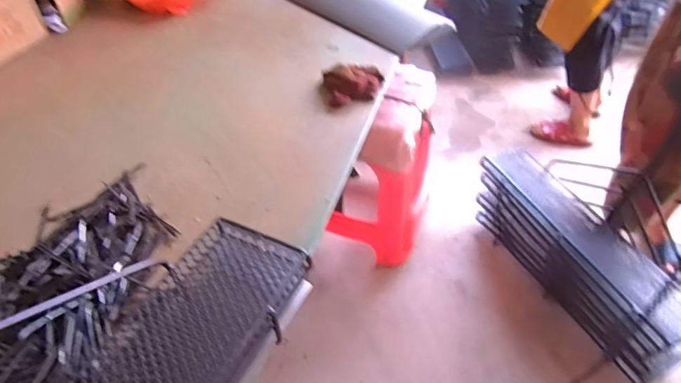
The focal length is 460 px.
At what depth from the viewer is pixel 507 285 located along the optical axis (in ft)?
4.067

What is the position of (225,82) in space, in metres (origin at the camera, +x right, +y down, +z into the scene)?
(-0.260, -0.246, 1.026)

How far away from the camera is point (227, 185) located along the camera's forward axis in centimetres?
79.1

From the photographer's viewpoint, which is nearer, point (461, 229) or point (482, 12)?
point (461, 229)

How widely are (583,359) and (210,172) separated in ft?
3.103

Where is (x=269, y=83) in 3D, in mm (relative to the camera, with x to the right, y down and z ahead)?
(-160, -243, 1022)

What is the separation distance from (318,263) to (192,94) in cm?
58.6

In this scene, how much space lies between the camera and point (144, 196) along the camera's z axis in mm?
754

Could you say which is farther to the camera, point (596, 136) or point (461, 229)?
point (596, 136)

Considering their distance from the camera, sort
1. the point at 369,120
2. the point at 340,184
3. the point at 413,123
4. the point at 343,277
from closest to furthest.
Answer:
the point at 340,184, the point at 369,120, the point at 413,123, the point at 343,277

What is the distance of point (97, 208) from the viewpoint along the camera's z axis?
0.723 metres

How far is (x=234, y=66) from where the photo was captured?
3.530ft

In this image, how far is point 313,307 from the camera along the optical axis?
122.0cm

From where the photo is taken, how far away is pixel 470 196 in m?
1.446

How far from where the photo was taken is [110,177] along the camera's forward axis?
0.792 m

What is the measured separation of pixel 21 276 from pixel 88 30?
83.3 cm

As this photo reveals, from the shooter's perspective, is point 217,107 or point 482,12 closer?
point 217,107

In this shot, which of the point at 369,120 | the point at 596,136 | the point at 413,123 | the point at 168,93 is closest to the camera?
the point at 369,120

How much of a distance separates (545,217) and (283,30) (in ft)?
2.669

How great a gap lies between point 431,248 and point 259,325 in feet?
2.997

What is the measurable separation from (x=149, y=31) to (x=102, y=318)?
87.0cm

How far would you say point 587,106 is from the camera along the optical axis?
1537mm

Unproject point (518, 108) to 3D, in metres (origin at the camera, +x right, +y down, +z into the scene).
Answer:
(0.694, -0.324, 1.775)
